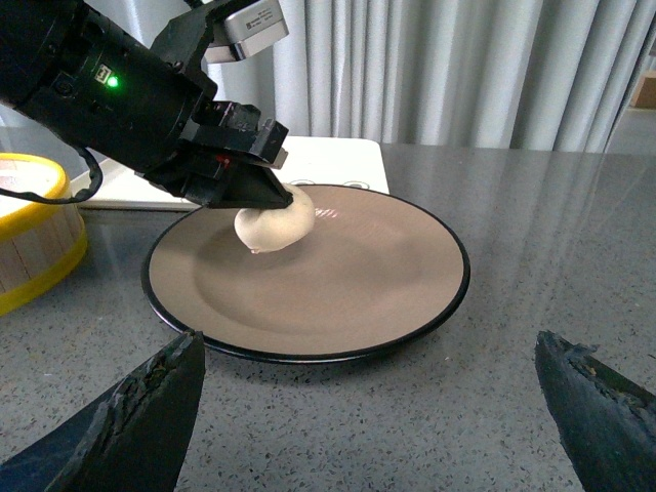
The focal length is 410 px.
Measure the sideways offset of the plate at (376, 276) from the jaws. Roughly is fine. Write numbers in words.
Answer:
Three centimetres right.
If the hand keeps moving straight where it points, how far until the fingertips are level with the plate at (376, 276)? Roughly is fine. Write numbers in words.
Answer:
Eighteen centimetres.
